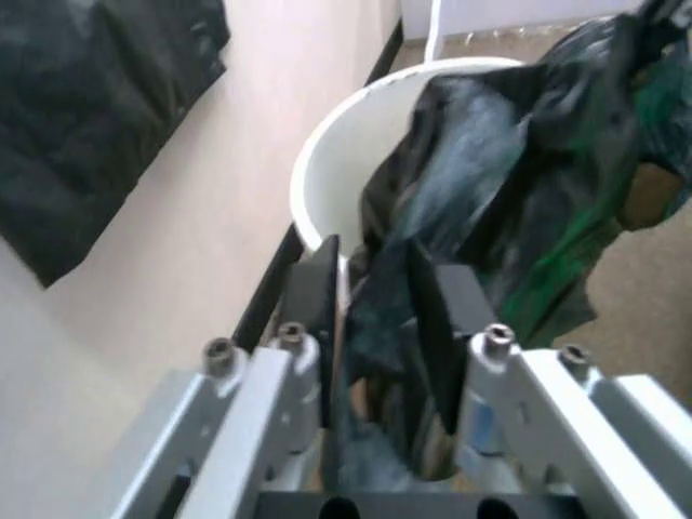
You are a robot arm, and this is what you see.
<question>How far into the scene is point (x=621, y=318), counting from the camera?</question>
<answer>About 0.475 metres.</answer>
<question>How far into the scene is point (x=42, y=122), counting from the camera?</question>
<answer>About 0.238 metres.</answer>
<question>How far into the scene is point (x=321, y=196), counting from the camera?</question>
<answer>About 0.373 metres.</answer>
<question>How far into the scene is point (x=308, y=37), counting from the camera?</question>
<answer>About 0.685 metres.</answer>
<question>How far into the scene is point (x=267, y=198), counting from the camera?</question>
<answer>About 0.608 metres.</answer>
